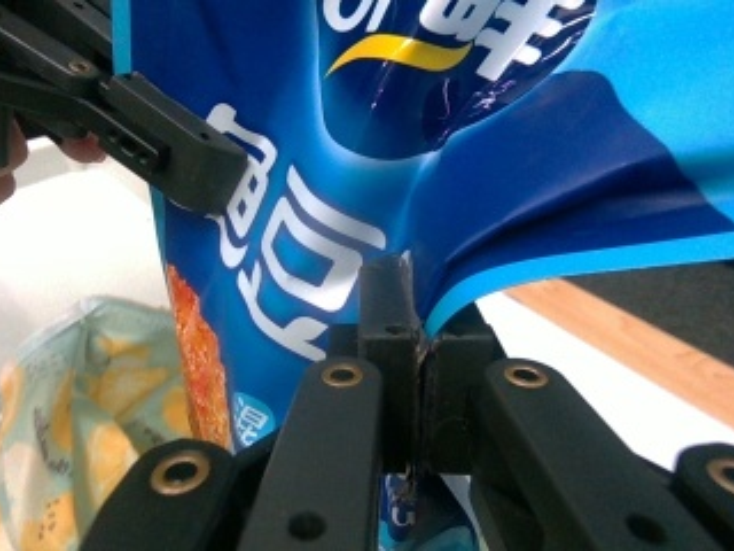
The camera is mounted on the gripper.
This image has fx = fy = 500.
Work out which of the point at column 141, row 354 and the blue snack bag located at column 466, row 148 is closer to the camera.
the blue snack bag located at column 466, row 148
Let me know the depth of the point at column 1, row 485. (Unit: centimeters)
19 cm
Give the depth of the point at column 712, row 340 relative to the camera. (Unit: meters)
1.33 m
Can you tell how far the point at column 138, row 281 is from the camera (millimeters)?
411 mm
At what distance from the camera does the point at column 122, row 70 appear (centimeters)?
14 cm
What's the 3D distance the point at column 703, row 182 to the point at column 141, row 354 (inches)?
10 in
